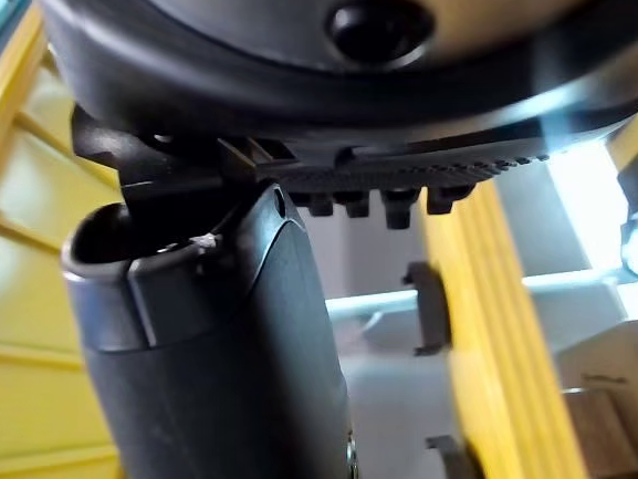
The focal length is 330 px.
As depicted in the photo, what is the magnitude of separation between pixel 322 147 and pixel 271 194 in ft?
0.061

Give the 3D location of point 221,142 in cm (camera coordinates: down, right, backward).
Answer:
(-1.8, -1.8, -6.5)

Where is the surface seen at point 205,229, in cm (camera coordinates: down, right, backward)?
(-0.2, -2.4, -7.2)

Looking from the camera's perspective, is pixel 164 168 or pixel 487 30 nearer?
pixel 487 30

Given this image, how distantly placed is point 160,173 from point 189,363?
0.036m

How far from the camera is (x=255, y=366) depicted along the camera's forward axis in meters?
0.061

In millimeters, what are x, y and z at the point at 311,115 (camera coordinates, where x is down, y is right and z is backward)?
(-19, -1, -52)

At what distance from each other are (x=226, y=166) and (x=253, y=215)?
0.011 m

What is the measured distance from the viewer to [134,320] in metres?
0.053

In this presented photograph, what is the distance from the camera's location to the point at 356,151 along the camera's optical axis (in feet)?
0.223

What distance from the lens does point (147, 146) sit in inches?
2.59

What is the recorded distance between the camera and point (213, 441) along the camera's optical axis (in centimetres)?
6.1

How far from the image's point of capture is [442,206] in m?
0.114

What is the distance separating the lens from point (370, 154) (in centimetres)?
6.9

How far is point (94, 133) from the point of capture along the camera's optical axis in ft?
0.221

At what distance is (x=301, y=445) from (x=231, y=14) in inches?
3.21

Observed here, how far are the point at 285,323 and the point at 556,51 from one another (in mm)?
65

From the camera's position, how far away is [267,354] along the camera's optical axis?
0.063 m

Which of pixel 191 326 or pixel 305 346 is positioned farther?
pixel 305 346

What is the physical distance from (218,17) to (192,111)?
14 millimetres
